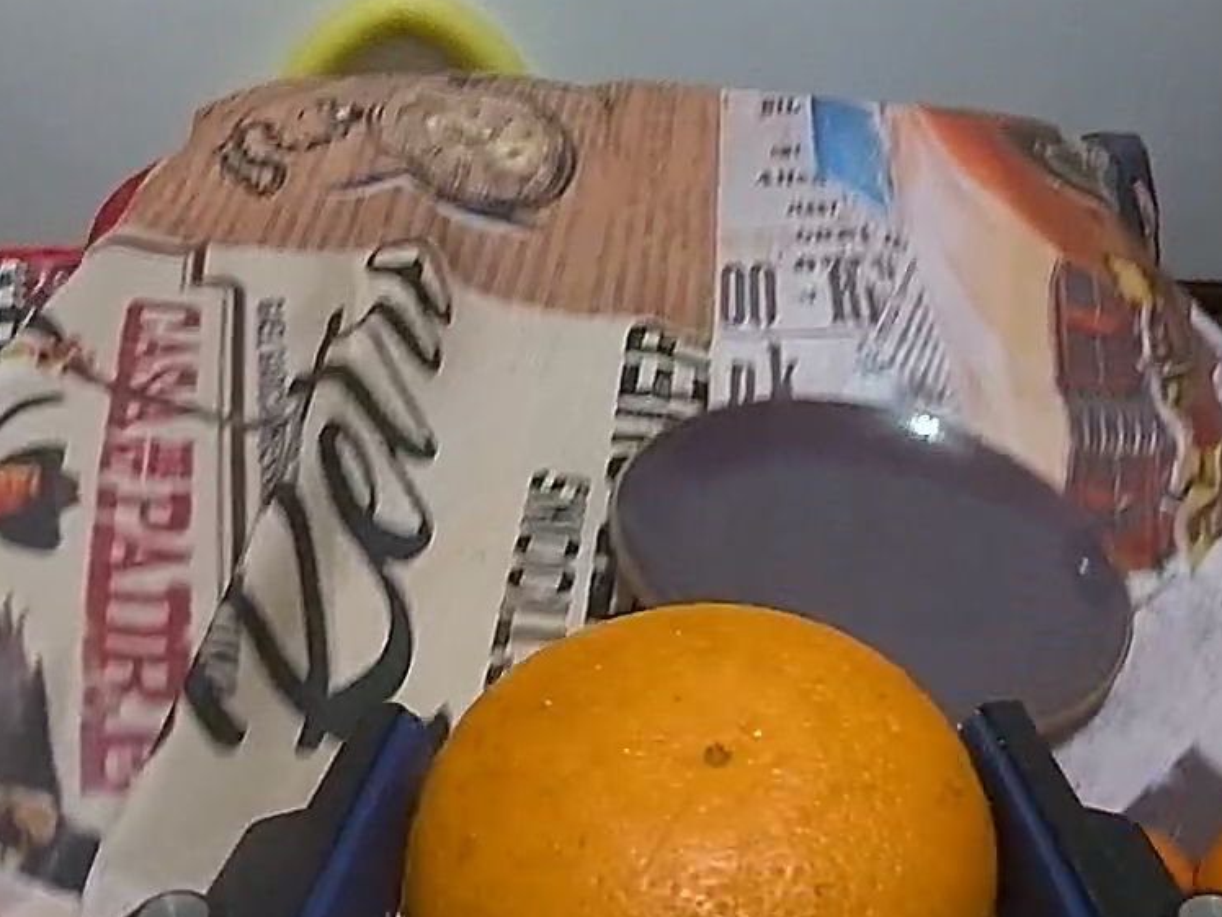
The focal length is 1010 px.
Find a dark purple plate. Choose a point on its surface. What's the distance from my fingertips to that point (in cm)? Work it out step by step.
Where the fingertips would meet: at (696, 723), depth ≈ 13.1 cm
Dark purple plate: at (881, 525), depth ≈ 38.8 cm
Forward = object depth − fingertip depth = 38.8 − 13.1 = 25.7 cm
Right of the fingertips ≈ 7.2 cm
Down from the fingertips ≈ -1.0 cm
Total distance = √(forward² + right² + down²) = √(25.7² + 7.2² + (-1.0)²) = 26.7 cm
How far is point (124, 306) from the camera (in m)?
0.408
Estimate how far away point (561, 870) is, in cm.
8.4
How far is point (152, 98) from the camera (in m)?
1.180
